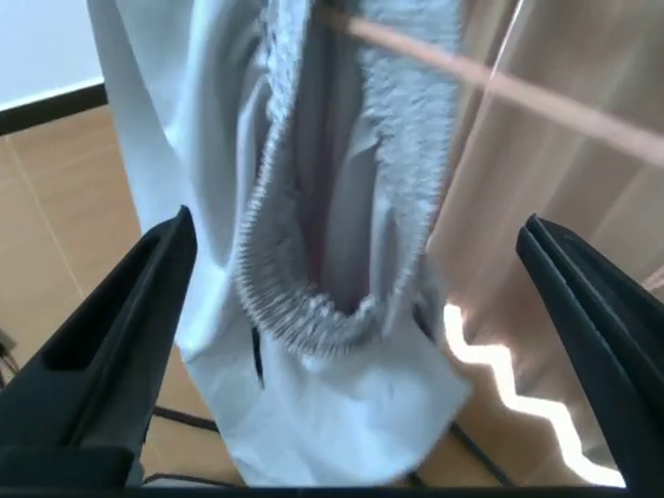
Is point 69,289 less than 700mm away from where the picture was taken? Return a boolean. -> false
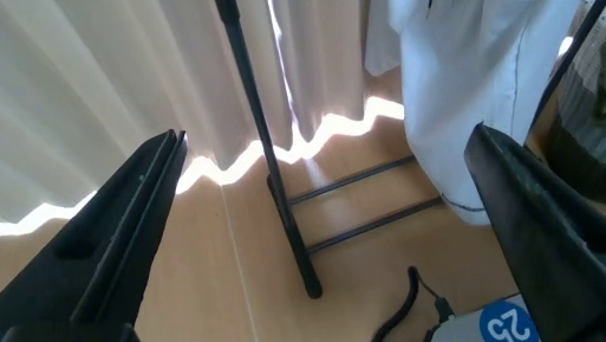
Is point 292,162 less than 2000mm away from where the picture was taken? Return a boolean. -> true
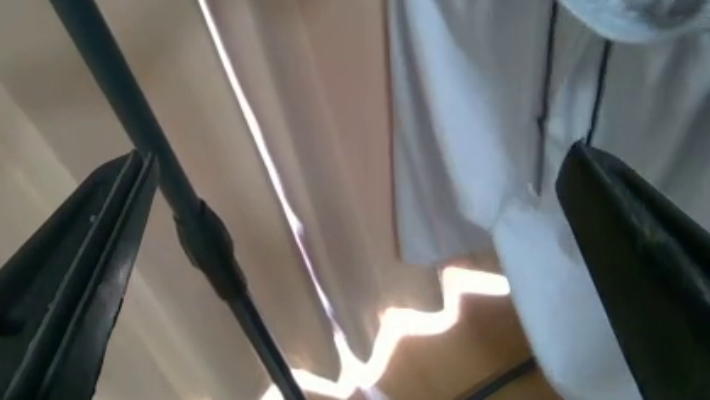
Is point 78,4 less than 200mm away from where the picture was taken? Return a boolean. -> false
